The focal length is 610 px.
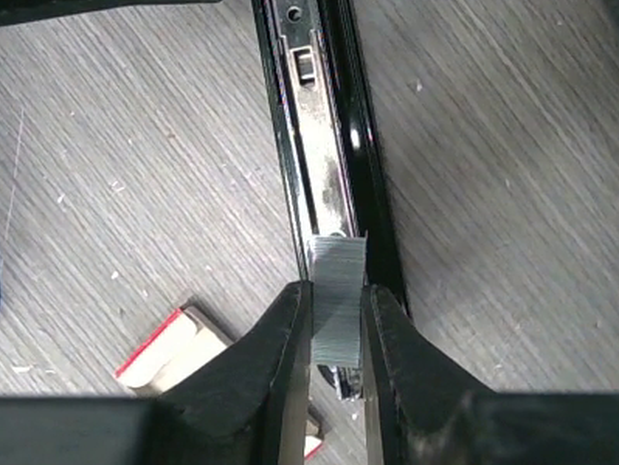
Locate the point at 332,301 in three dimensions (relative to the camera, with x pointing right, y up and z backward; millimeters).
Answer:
(6, -16, -146)

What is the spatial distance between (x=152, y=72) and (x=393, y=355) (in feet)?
0.523

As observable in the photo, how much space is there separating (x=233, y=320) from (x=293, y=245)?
3.8cm

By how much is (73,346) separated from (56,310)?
15 millimetres

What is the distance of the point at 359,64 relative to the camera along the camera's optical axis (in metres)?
0.199

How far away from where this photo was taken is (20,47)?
224 mm

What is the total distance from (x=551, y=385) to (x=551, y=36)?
12.2 centimetres

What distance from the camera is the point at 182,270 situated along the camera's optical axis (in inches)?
9.05

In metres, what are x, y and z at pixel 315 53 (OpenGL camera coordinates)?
(0.002, 0.054, -0.182)

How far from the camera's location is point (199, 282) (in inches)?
9.04

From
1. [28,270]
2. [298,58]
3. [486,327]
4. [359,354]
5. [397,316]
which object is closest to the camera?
[397,316]

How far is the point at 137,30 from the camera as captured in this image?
0.216m

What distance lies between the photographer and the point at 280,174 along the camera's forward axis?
0.217 meters

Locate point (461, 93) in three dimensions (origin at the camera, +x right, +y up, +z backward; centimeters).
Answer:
(5.1, 4.7, -20.2)

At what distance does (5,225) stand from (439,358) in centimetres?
19.9

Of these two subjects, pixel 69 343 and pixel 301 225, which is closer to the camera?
pixel 301 225

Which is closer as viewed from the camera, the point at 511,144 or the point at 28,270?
the point at 511,144

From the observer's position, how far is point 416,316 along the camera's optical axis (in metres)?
0.219

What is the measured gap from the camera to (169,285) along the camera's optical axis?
0.232 meters

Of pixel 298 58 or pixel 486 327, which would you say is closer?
pixel 298 58

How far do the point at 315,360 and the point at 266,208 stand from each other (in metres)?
0.081

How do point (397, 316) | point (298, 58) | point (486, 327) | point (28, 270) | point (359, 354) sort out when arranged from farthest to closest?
point (28, 270) → point (486, 327) → point (298, 58) → point (359, 354) → point (397, 316)

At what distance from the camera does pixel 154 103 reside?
0.720 ft
